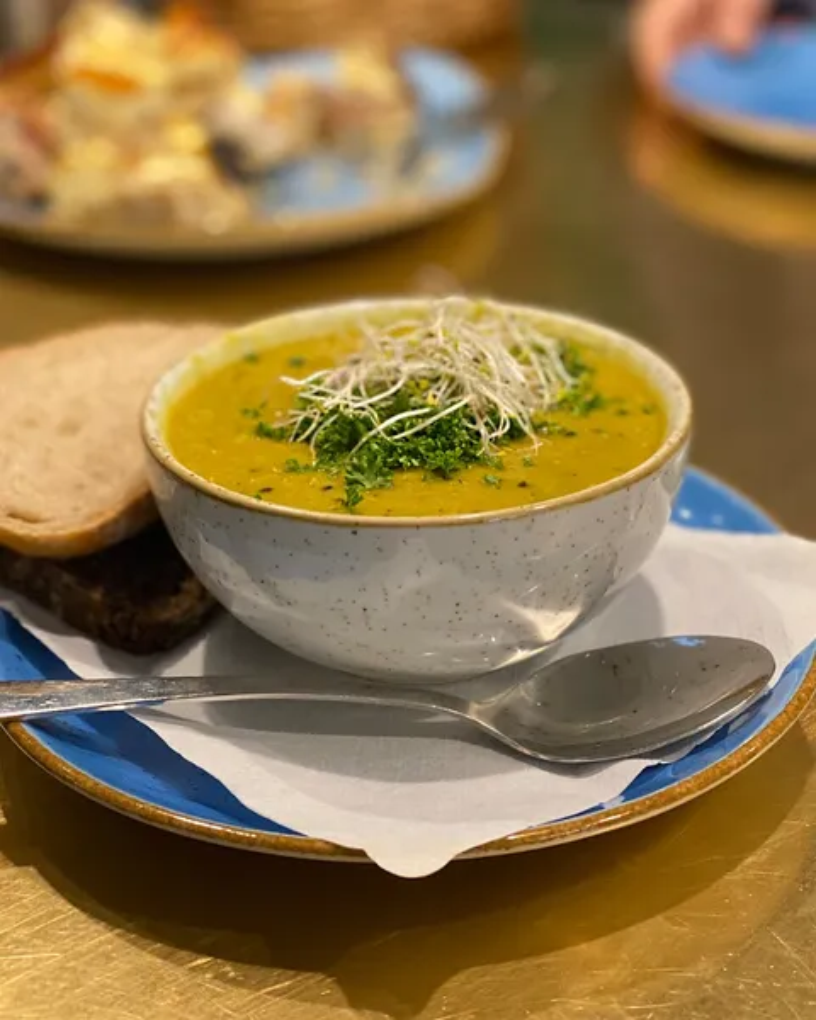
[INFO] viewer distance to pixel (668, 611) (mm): 537
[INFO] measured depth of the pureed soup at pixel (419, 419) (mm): 511
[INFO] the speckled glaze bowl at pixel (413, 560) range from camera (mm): 469
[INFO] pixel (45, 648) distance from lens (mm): 533
